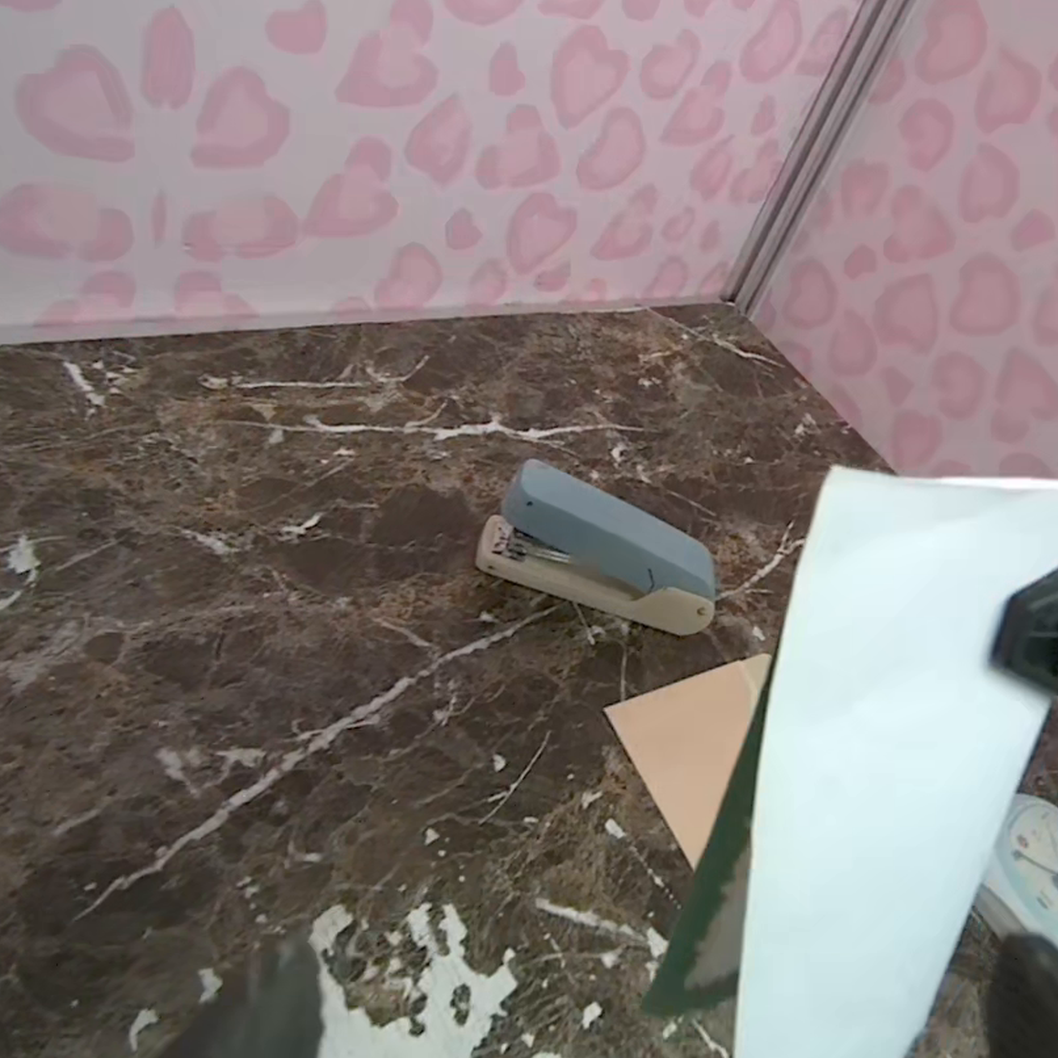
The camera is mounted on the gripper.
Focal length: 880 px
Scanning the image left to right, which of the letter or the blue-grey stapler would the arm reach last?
the letter
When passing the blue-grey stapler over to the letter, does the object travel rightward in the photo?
yes
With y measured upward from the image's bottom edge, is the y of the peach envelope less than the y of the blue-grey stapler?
yes
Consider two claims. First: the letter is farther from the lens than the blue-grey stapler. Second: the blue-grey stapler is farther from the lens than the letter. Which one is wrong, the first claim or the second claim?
the first claim
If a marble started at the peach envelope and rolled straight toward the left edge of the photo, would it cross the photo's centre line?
yes
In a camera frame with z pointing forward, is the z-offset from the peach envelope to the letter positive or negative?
negative
